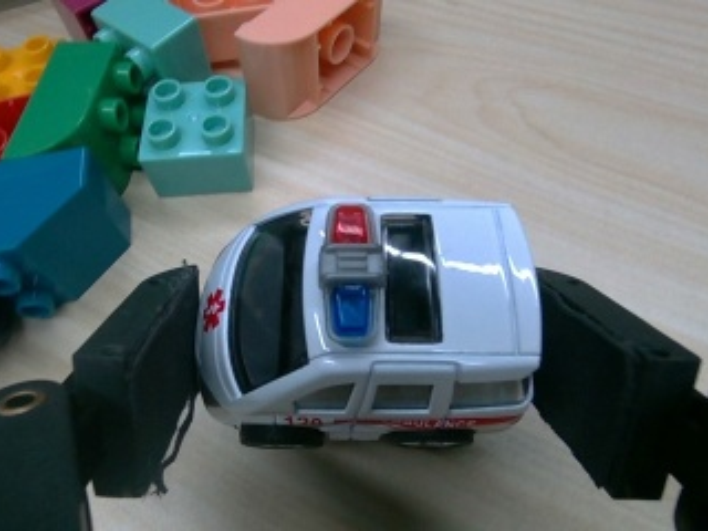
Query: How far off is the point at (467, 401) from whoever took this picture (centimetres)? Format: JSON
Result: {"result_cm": 8.0}
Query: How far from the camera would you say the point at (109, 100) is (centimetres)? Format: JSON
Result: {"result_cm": 13.5}
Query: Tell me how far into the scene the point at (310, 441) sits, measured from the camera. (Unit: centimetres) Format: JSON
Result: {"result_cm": 8.5}
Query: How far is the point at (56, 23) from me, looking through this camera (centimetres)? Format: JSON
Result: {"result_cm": 19.4}
